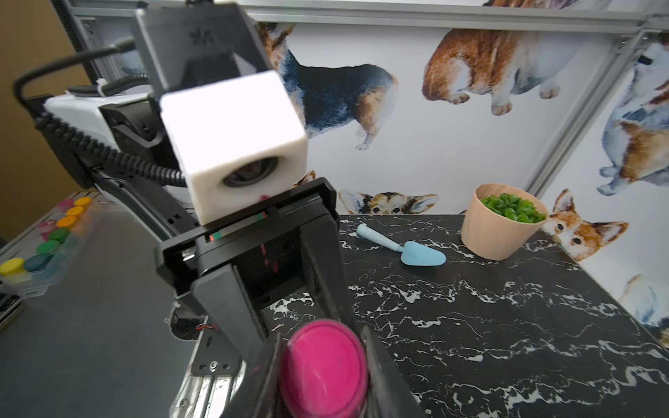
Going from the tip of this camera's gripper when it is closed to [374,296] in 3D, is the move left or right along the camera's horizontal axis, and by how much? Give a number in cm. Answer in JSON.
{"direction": "right", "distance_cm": 9.5}

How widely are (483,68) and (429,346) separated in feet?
1.692

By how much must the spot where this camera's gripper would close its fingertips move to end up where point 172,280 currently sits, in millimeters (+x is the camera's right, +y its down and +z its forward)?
(-71, -21, 13)

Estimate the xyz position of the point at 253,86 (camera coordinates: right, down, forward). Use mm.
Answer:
(-17, -28, 55)

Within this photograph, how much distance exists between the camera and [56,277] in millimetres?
455

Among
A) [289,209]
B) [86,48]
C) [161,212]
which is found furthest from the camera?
[86,48]

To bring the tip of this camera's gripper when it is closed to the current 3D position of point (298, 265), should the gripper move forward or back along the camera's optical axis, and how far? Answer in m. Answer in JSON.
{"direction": "forward", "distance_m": 0.042}

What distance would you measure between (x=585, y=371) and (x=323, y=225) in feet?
1.740

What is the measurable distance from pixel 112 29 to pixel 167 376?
570 mm

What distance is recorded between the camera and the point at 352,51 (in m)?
0.457

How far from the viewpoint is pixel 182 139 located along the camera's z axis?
2.02 inches

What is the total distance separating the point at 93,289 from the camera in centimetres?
44.6

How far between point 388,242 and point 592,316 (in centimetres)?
38.5

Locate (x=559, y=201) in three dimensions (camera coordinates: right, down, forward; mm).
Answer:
(598, -24, 596)

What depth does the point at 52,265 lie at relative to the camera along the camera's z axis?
45.3cm

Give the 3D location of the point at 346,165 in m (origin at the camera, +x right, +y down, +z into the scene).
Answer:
(0.054, -0.110, 0.601)

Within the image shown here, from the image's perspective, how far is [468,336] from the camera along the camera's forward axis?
15.82 inches

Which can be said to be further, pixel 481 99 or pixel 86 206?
pixel 86 206

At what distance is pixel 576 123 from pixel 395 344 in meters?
0.612

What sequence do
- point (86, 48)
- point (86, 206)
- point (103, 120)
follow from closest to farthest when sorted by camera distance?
point (103, 120)
point (86, 48)
point (86, 206)

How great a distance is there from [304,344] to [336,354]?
1.2cm

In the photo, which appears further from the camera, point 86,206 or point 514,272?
point 86,206

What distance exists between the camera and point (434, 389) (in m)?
0.345

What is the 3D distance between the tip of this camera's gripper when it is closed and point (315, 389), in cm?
2.1

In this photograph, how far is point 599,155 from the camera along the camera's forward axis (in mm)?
511

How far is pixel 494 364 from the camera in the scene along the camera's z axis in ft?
1.219
